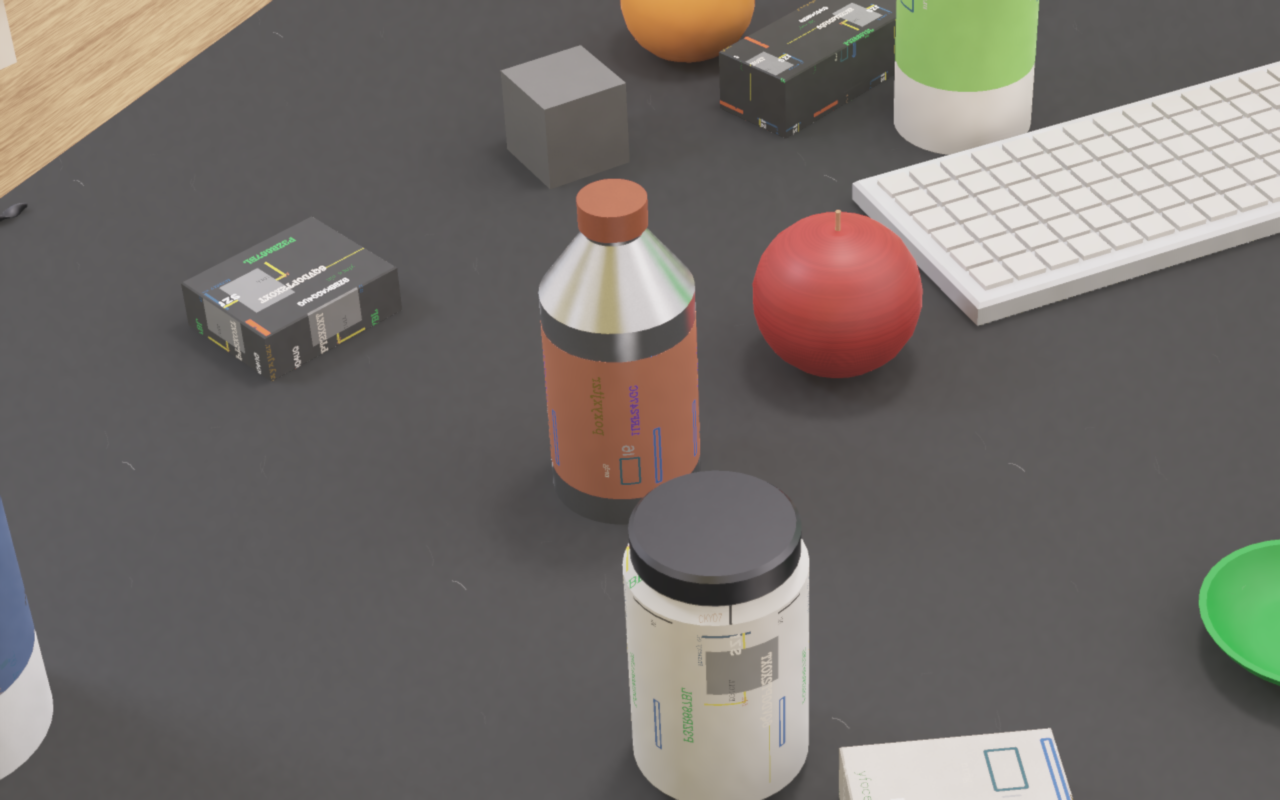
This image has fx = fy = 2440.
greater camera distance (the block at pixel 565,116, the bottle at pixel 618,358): the block
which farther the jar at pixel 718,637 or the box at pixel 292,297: the box
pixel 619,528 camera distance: 109.5 cm
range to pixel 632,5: 139.5 cm
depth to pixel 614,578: 106.8 cm
